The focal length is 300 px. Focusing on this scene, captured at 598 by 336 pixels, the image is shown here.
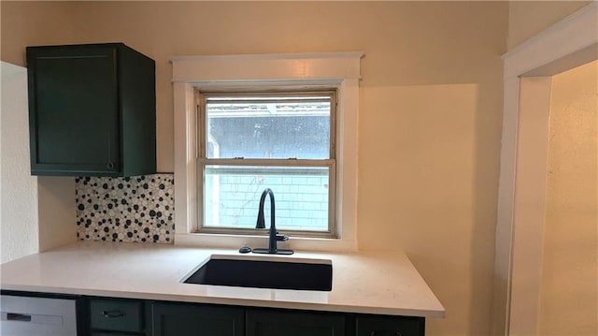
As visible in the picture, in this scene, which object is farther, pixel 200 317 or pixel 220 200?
pixel 220 200

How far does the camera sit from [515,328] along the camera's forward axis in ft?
5.34

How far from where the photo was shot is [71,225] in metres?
1.97

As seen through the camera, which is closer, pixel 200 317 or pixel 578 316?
pixel 200 317

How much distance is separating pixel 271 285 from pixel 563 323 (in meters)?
1.64

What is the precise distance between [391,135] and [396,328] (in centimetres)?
103

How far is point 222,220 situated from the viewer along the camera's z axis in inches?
80.2

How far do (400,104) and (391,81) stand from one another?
14cm

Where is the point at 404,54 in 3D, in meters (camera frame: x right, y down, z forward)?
(0.61, -0.66, 1.77)

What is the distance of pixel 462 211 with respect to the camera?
177 centimetres

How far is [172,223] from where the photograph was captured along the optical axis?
6.41 ft

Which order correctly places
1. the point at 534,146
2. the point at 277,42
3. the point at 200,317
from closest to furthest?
1. the point at 200,317
2. the point at 534,146
3. the point at 277,42

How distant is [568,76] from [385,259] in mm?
1360

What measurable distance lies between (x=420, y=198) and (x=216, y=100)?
142 centimetres

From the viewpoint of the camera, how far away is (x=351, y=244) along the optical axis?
1.82 meters

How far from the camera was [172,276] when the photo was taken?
57.2 inches

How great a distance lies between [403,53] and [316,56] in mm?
507

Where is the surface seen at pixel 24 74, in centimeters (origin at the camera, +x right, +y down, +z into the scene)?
(-152, -52, 168)

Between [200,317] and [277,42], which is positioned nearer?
[200,317]

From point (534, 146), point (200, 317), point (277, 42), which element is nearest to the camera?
point (200, 317)

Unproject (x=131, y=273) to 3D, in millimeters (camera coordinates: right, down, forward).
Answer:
(-814, 512, 1470)

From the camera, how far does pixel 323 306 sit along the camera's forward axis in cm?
121

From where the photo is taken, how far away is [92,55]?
5.27 ft
